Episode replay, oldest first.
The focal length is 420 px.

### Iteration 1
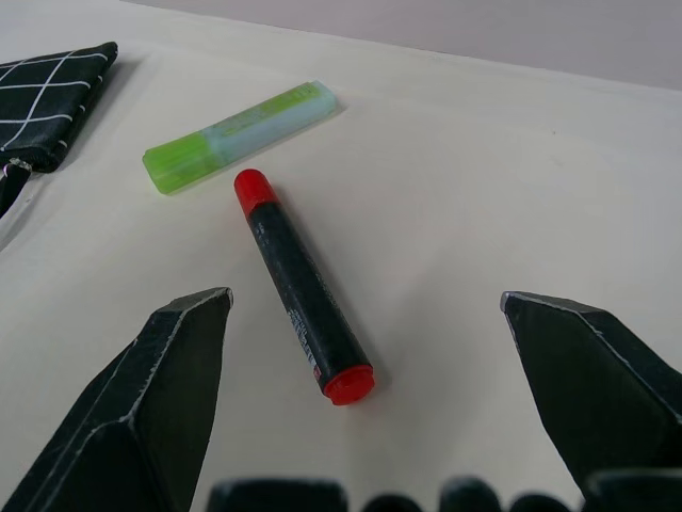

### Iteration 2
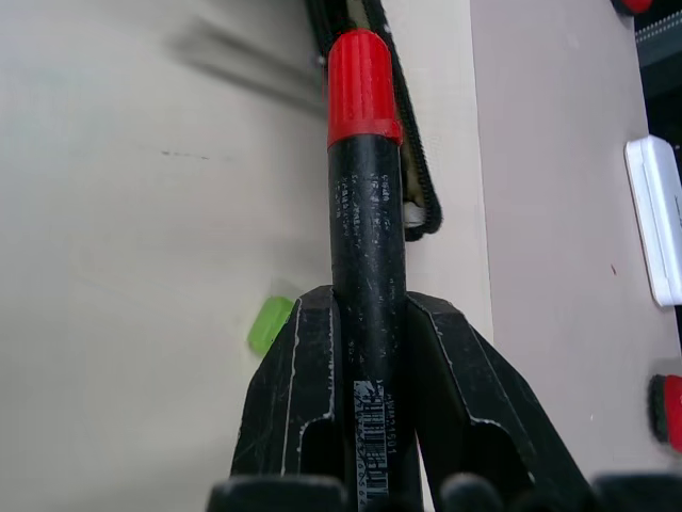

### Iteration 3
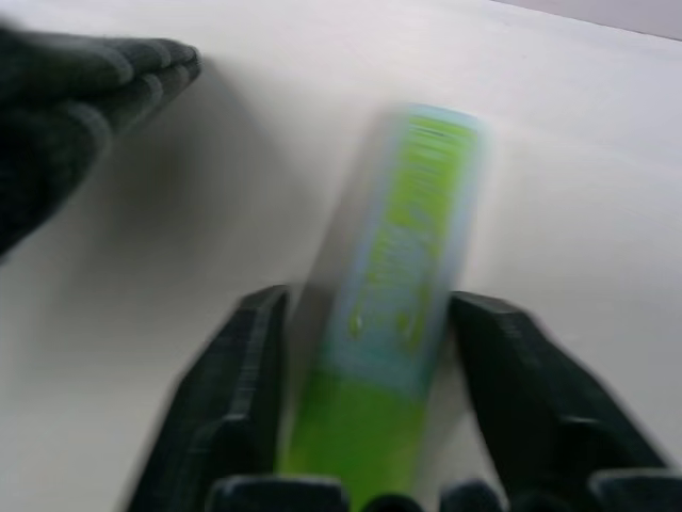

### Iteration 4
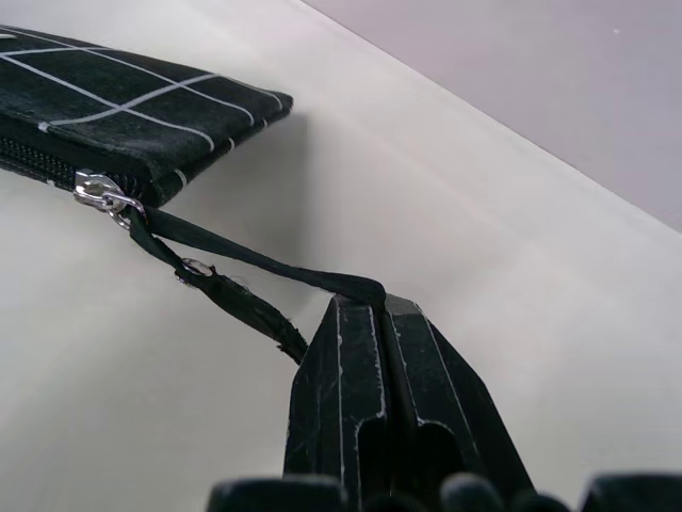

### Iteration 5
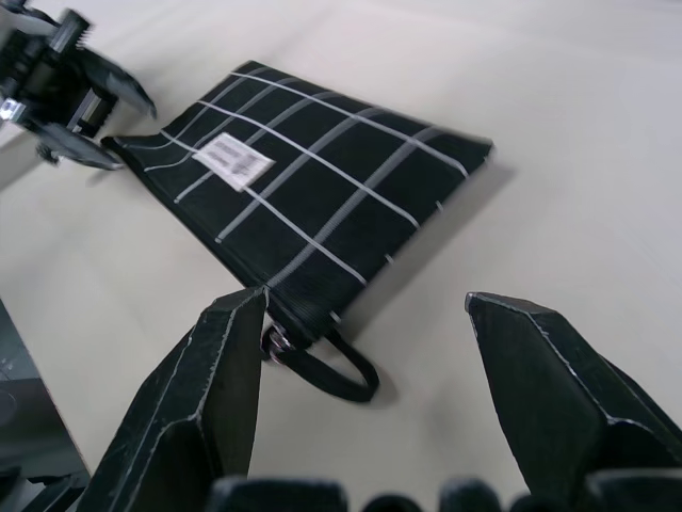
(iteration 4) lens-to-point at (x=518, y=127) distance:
258 millimeters.
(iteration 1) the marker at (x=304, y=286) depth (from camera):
176 millimeters.
